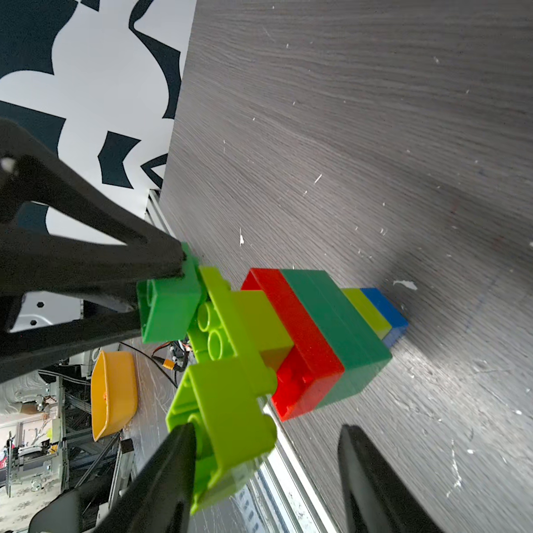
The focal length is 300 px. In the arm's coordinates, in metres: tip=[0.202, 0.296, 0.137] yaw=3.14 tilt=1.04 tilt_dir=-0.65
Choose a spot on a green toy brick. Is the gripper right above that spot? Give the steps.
Green toy brick: pixel (224, 383)
Spot straight below the gripper: (275, 439)
Error right in the picture ≈ -0.009 m
Error up in the picture ≈ 0.016 m
Picture right, in the arm's axes = (cos(yaw), sin(yaw)) = (cos(3.14), sin(3.14)) = (-1.000, 0.002)
Picture up, in the arm's axes = (-sin(yaw), cos(yaw)) = (-0.002, -1.000)
Move = error right × picture right + error up × picture up = -0.009 × (-1.000, 0.002) + 0.016 × (-0.002, -1.000) = (0.009, -0.016) m
New position = tip + move = (0.202, 0.296) + (0.009, -0.016) = (0.211, 0.280) m
Length of the move = √(0.009² + (-0.016)²) = 0.018 m
Lined up (within 0.02 m)? 0.018 < 0.02, so yes
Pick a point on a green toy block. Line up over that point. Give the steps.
Green toy block: pixel (171, 298)
Spot straight below the gripper: (275, 439)
Error right in the picture ≈ -0.044 m
Error up in the picture ≈ 0.041 m
Picture right, in the arm's axes = (cos(yaw), sin(yaw)) = (cos(3.14), sin(3.14)) = (-1.000, 0.002)
Picture up, in the arm's axes = (-sin(yaw), cos(yaw)) = (-0.002, -1.000)
Move = error right × picture right + error up × picture up = -0.044 × (-1.000, 0.002) + 0.041 × (-0.002, -1.000) = (0.044, -0.041) m
New position = tip + move = (0.202, 0.296) + (0.044, -0.041) = (0.246, 0.255) m
Length of the move = √(0.044² + (-0.041)²) = 0.060 m
Lined up to begin with (within 0.02 m)? 0.060 ≥ 0.02, so no
